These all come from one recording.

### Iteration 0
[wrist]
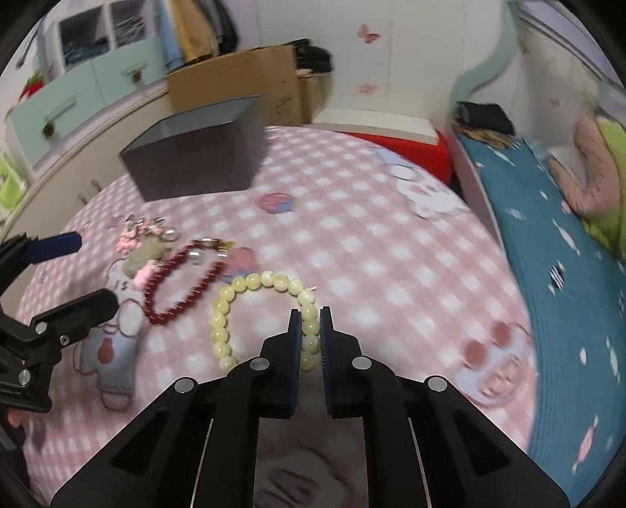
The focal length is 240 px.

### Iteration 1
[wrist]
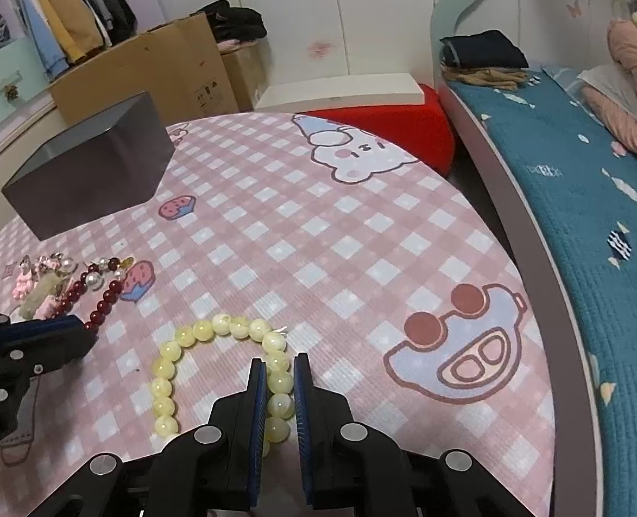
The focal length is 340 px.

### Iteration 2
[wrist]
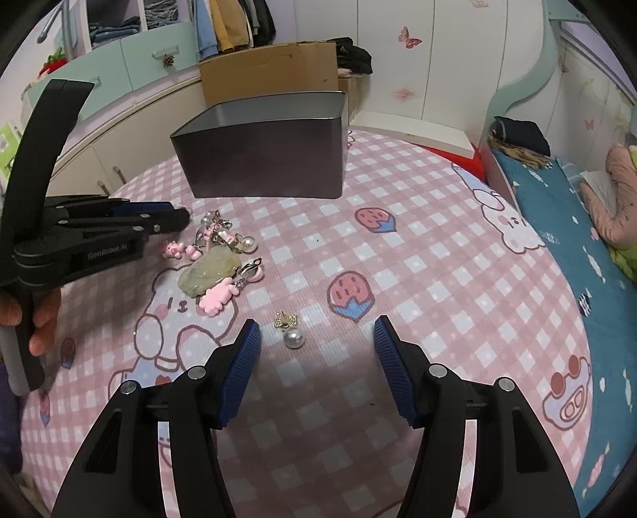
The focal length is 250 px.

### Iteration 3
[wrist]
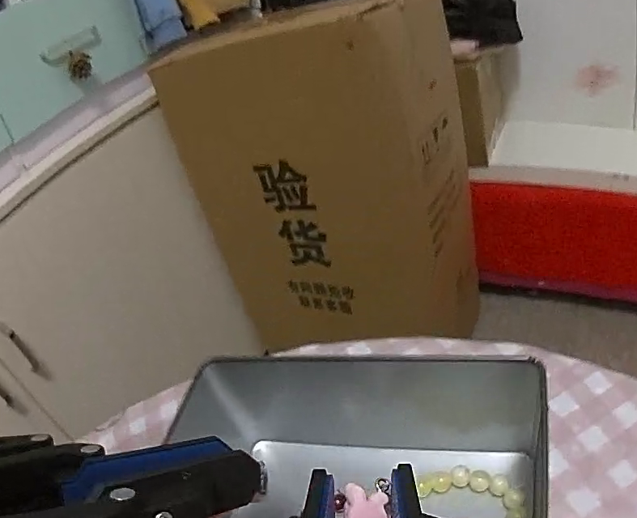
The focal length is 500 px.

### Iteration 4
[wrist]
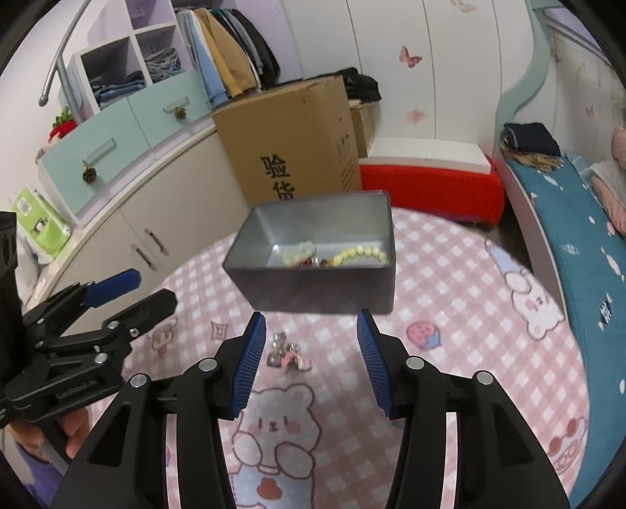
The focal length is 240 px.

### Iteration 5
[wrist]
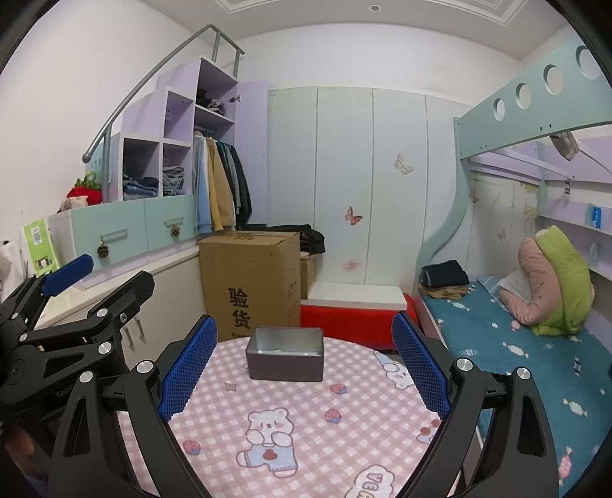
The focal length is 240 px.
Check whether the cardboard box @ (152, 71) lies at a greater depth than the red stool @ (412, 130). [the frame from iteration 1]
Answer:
no
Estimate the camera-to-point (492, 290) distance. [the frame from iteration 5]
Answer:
The camera is 127.4 cm from point (492, 290).
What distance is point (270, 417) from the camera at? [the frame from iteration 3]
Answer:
Roughly 23.4 cm from the viewpoint.
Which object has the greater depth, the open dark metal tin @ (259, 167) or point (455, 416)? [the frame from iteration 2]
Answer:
I think the open dark metal tin @ (259, 167).
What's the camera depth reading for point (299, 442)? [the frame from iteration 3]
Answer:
24.3 cm from the camera.
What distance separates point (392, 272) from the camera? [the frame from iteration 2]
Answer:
The depth is 14.7 cm.
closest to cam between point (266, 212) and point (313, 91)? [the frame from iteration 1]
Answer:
Point (266, 212) is in front.
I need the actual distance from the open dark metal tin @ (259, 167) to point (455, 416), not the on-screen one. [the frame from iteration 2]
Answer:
Estimated: 19.4 cm.
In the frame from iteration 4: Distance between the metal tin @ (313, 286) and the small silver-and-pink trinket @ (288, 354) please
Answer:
They're about 6.8 cm apart.
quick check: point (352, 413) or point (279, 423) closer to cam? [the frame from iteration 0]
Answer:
Looks like point (352, 413).
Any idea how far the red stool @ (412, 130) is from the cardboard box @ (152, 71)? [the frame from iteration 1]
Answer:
It comes to 89.8 cm.
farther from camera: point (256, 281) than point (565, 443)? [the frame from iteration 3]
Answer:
yes
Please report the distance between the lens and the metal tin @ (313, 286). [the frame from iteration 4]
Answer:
About 19.2 cm.
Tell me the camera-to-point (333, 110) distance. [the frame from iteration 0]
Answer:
The depth is 123.4 cm.
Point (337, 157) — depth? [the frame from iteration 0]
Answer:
About 23.7 cm.
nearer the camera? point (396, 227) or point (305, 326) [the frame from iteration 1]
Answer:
Point (305, 326), I think.
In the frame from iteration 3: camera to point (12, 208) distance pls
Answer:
66.7 cm from the camera.
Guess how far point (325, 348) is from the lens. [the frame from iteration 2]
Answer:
Roughly 12.1 cm from the viewpoint.
